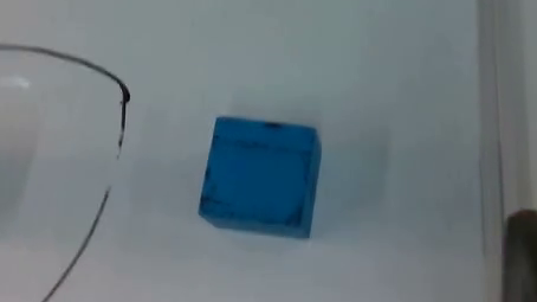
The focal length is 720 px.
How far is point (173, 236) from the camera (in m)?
0.39
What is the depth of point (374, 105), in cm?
40.2
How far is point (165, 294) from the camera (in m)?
0.38
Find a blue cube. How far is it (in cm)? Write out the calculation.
Location: (261, 171)
Opposite edges: (253, 230), (268, 122)
Span in pixels = sqrt((268 - 253)^2 + (230 - 122)^2) = 109 px
Real span ≈ 5.2 cm
Distance from the camera = focal length * real span / span in pixels = 720 * 5.2 / 109 = 34.3 cm
